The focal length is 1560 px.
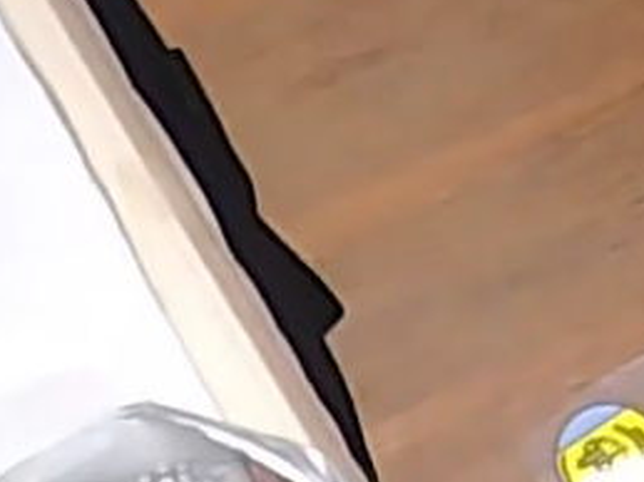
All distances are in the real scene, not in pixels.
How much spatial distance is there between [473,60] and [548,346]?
0.162 meters

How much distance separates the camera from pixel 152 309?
589mm

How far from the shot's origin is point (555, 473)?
2.412 feet

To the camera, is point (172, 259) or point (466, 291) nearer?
point (172, 259)

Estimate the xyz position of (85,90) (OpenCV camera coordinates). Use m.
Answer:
(-0.093, -0.059, 0.628)

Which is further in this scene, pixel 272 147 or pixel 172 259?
pixel 272 147

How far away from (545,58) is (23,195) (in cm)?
32.4

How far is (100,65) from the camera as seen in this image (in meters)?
0.644

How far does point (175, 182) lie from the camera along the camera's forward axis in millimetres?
620

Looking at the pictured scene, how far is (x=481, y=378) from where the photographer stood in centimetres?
75.4

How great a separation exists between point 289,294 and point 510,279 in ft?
0.367

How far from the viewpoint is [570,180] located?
0.796 metres

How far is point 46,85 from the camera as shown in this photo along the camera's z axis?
626mm

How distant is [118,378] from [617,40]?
37.3 cm

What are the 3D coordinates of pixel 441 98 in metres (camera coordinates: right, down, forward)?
(0.063, -0.075, 0.814)

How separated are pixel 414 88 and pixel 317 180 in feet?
0.245

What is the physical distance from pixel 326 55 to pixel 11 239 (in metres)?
0.269

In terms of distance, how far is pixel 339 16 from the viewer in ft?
2.749

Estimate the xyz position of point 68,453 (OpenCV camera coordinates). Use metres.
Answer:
(-0.084, 0.071, 0.523)

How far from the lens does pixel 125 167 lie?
24.15 inches
